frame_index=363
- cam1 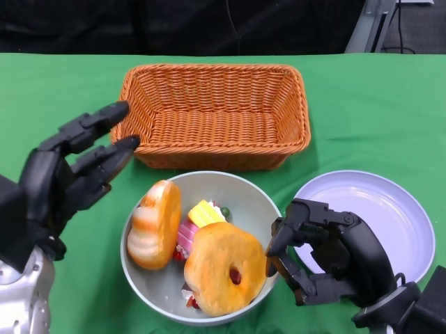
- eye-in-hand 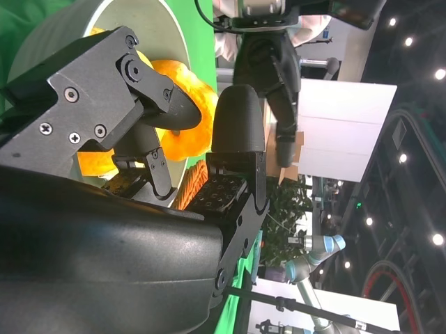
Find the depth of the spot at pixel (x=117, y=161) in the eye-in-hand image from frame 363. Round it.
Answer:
0.2 metres.
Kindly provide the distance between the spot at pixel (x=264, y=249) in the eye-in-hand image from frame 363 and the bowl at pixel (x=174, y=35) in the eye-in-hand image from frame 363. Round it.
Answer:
3.9 metres.
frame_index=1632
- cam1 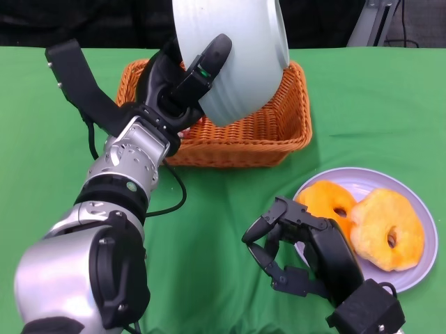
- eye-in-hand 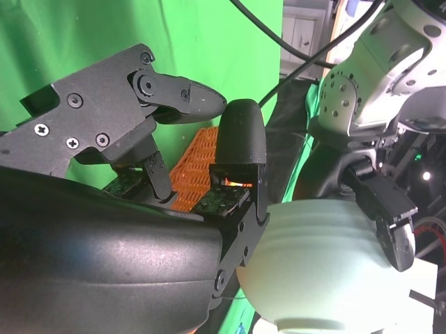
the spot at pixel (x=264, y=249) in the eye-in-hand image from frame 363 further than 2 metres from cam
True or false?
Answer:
True.
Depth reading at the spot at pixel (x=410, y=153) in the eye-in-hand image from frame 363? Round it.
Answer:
3.9 metres.
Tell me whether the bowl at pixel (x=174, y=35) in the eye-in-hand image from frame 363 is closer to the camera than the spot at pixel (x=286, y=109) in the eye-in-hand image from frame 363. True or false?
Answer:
True.
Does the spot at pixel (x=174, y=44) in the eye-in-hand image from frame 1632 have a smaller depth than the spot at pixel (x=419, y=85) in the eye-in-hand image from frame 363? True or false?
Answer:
True.
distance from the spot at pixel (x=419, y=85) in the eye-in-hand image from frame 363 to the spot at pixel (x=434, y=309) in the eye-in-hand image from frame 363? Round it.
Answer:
3.0 metres.
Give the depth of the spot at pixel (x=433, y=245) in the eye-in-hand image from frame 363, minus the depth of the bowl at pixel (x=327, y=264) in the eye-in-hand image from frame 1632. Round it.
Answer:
3.0 metres.
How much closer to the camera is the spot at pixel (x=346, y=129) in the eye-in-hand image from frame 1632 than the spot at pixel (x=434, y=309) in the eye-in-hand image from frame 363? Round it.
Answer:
2.9 metres.
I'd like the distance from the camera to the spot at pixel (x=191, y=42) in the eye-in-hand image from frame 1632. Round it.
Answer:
0.3 metres.
